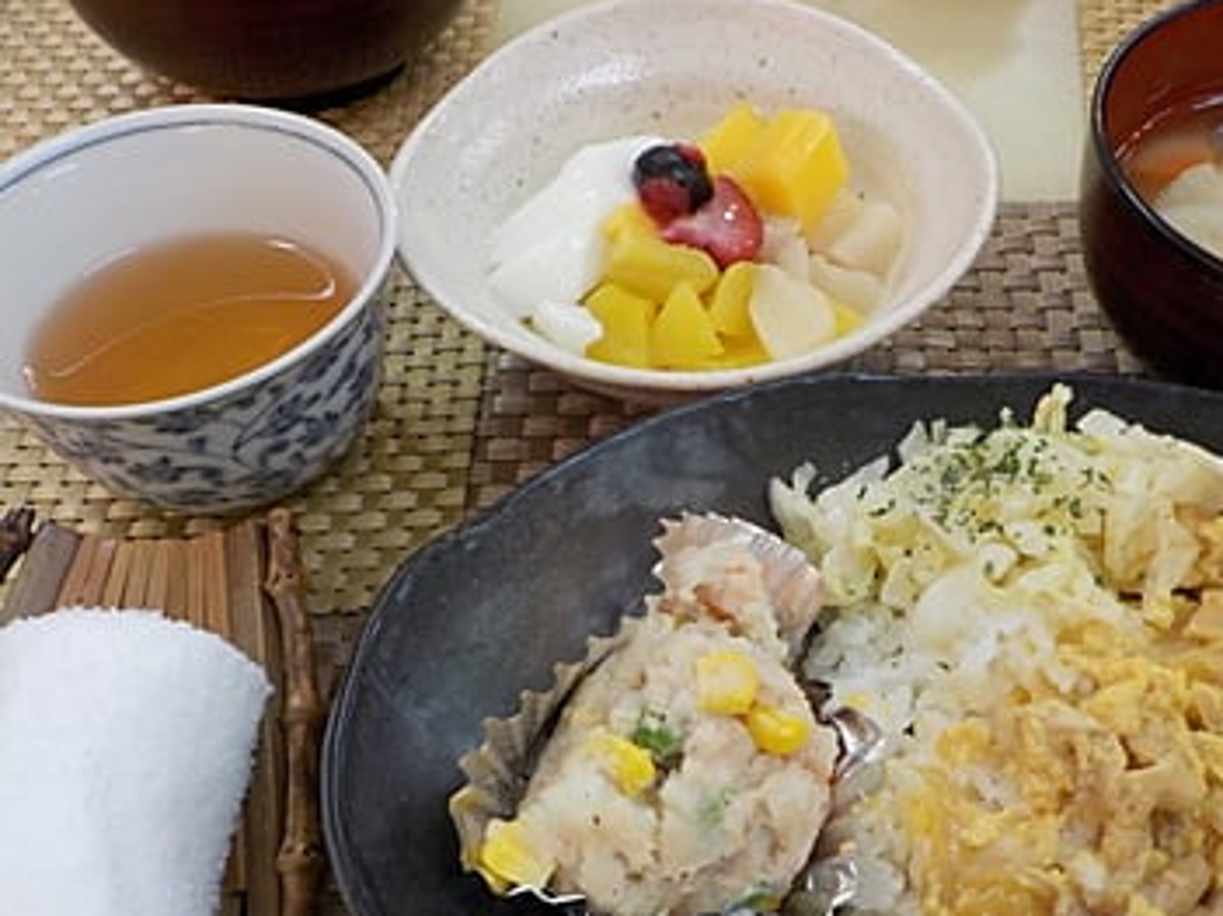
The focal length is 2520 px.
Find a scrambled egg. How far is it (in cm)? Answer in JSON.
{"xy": [1137, 767], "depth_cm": 45.0}
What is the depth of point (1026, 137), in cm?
63.6
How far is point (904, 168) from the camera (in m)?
0.577
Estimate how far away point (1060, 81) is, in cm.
65.5
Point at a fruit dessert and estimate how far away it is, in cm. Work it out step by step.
Location: (702, 245)
Edges: (489, 276), (900, 221)
Size in pixels = √((900 - 489)² + (276 - 221)²) = 415 px
True size ≈ 9.1 cm
Depth = focal length × true size / size in pixels = 2520 × 9.1 / 415 = 55.3 cm
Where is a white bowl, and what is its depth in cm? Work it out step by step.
Location: (677, 102)
Edges: (391, 172), (984, 137)
Size in pixels = √((984 - 391)² + (172 - 137)²) = 594 px
True size ≈ 13.7 cm
Depth = focal length × true size / size in pixels = 2520 × 13.7 / 594 = 58.1 cm
